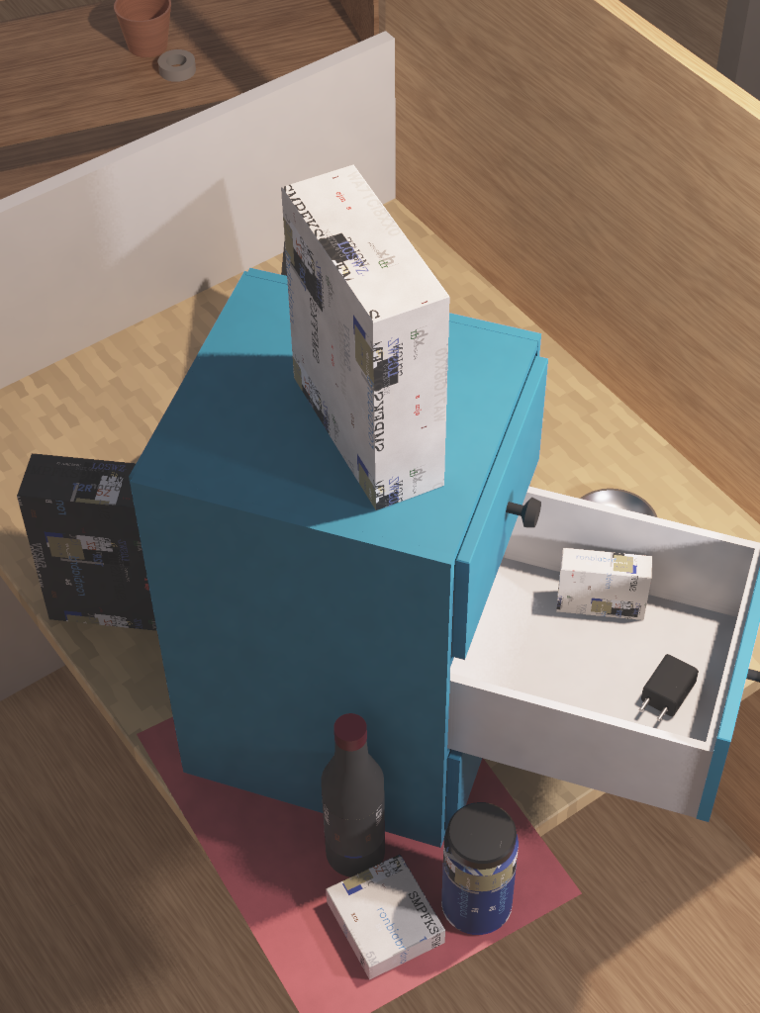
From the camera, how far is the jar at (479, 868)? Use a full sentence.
In camera coordinates, the jar at (479, 868) has a depth of 5.3 feet.
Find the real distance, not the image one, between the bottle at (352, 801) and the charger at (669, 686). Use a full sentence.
distance from the bottle at (352, 801) to the charger at (669, 686) is roughly 1.1 feet
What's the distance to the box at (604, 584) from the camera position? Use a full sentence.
In camera coordinates, the box at (604, 584) has a depth of 5.6 feet.
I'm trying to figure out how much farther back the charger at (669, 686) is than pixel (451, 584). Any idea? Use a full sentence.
Along the depth axis, the charger at (669, 686) lies beyond pixel (451, 584) by 0.7 feet.
